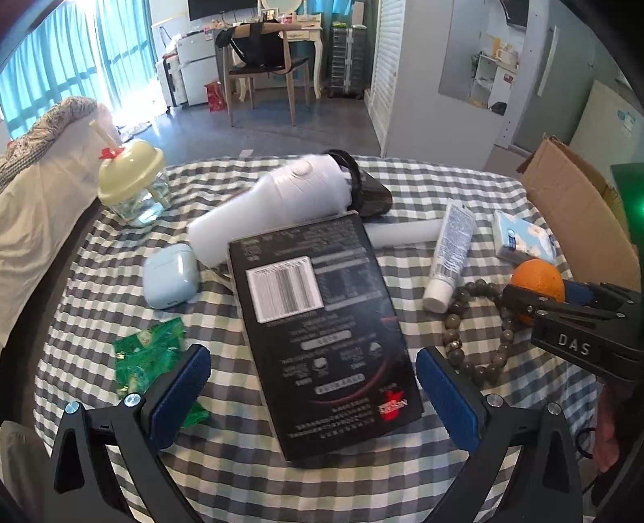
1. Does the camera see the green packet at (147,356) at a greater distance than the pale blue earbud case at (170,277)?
No
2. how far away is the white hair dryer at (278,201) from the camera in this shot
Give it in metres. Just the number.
0.131
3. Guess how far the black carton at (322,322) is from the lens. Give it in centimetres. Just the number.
11.6
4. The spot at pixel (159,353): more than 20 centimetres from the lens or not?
No
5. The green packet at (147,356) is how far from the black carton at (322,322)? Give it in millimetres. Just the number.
124
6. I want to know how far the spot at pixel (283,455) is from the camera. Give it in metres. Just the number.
0.094
